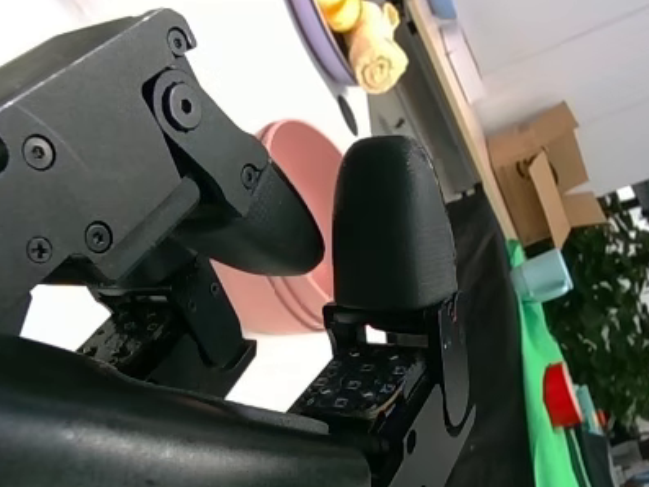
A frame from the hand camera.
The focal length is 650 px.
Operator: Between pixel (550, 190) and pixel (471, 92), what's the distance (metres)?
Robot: 0.38
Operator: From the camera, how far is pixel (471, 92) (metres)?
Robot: 1.92
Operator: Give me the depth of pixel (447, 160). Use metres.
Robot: 1.88
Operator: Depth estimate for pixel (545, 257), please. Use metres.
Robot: 1.03
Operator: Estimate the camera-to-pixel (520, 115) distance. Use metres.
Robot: 2.08
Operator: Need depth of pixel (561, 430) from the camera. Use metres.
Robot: 0.89
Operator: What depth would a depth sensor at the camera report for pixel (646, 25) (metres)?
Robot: 1.89
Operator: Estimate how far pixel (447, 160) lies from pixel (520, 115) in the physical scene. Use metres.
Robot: 0.38
